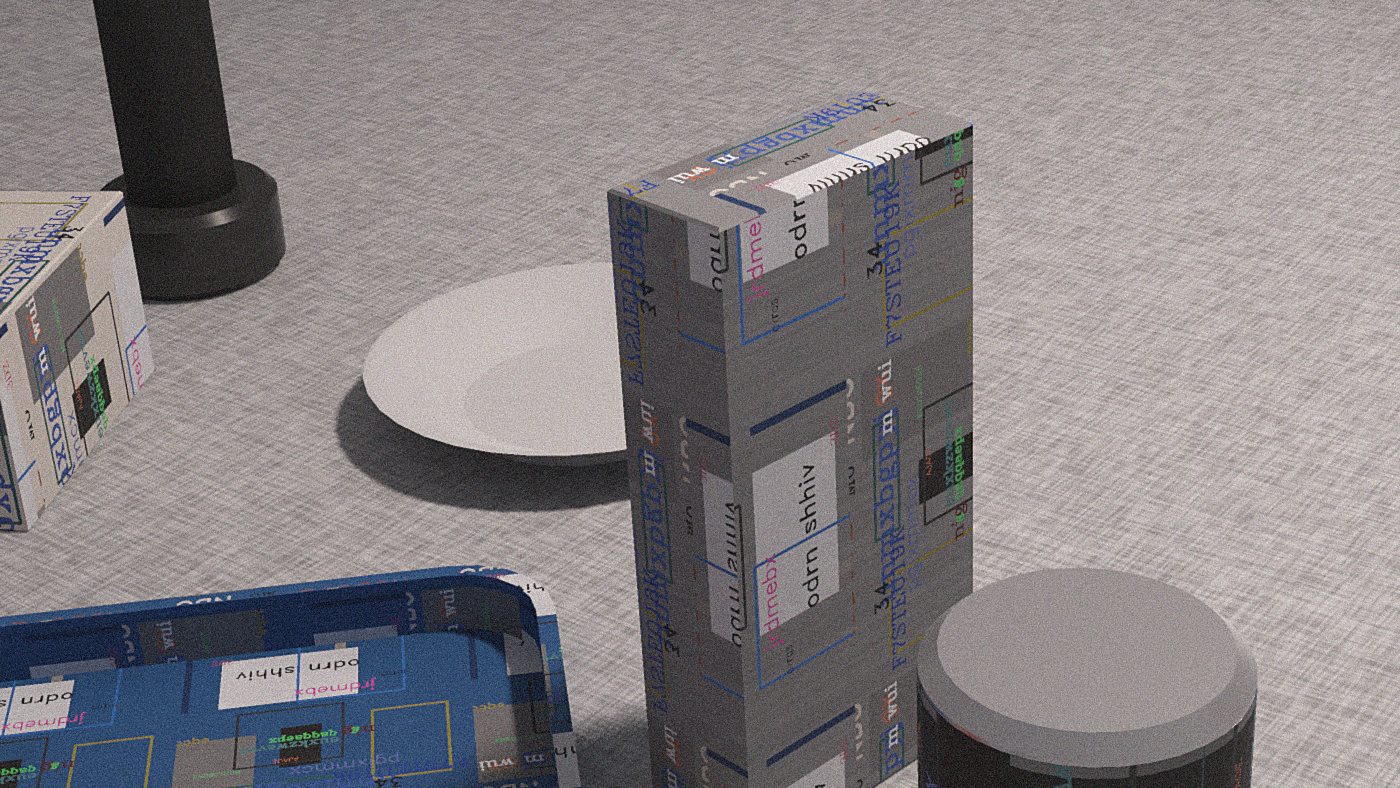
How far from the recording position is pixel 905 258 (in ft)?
1.829

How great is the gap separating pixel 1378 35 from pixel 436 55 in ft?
1.533

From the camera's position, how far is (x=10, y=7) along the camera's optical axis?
50.86 inches

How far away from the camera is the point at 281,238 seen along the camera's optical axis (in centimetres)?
94.4

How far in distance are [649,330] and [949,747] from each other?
0.462 feet

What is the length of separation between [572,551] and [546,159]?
34.4 centimetres

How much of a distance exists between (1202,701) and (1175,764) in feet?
0.045

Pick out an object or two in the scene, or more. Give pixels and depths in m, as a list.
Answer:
- box (797, 438): 0.550 m

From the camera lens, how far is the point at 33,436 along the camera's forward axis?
0.765 m

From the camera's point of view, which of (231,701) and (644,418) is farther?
(231,701)

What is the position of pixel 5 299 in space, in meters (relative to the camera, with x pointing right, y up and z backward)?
(-0.225, 0.031, -0.752)

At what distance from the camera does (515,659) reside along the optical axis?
2.214 feet

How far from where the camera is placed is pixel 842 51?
3.773ft

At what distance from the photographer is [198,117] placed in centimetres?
90.6

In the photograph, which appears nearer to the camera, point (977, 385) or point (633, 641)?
point (633, 641)

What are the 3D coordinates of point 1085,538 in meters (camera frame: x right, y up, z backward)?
(0.120, -0.045, -0.724)

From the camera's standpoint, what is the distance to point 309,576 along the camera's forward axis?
72.9cm

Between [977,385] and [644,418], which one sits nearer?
[644,418]
